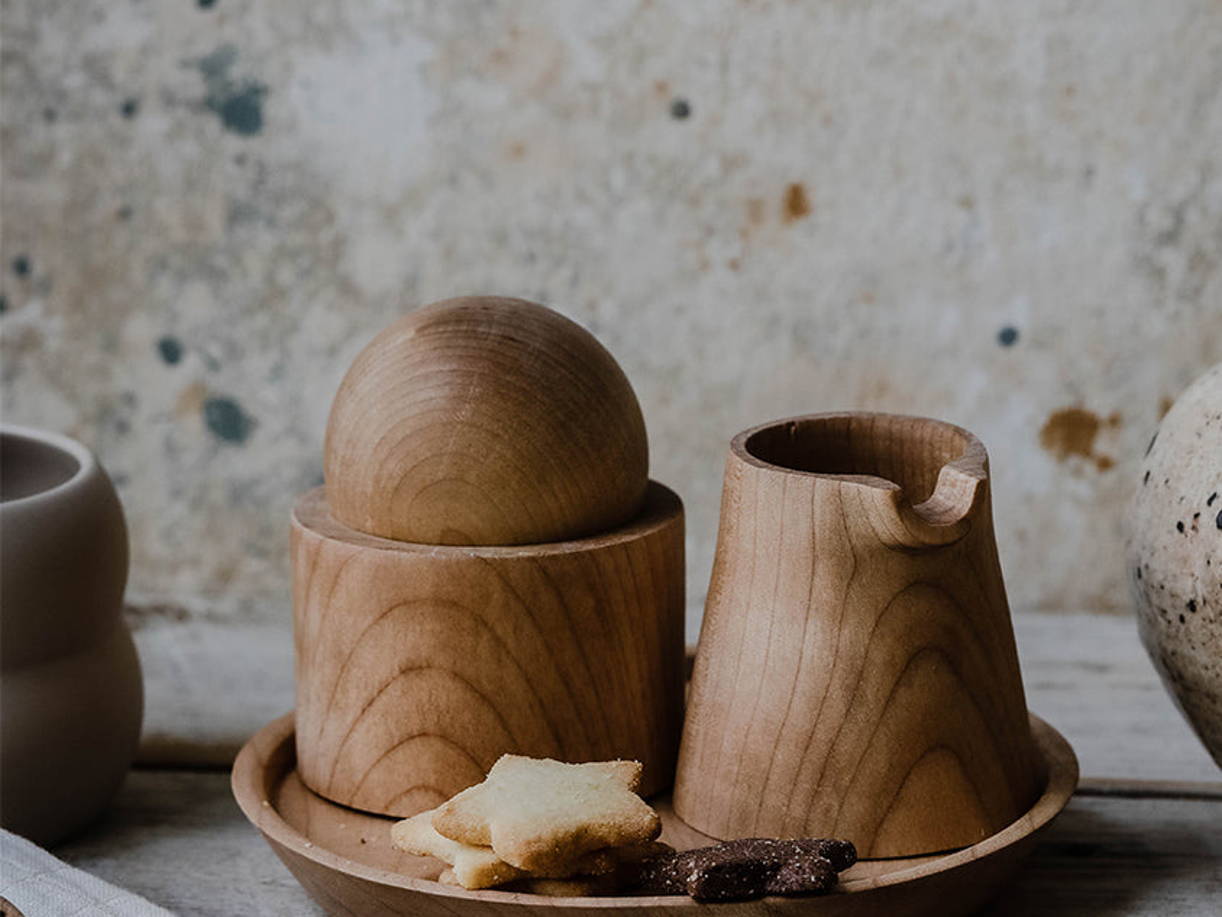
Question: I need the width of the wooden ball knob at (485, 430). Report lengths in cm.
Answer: 7.2 centimeters

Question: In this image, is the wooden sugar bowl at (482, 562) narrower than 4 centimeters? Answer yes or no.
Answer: No

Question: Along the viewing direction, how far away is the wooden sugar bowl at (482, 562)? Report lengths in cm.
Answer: 60.0 centimeters

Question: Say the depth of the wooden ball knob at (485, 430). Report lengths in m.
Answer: 0.603 meters

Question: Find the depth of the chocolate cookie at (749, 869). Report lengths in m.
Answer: 0.557 meters

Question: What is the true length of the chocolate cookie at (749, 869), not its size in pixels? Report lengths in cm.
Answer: 4.5 centimeters

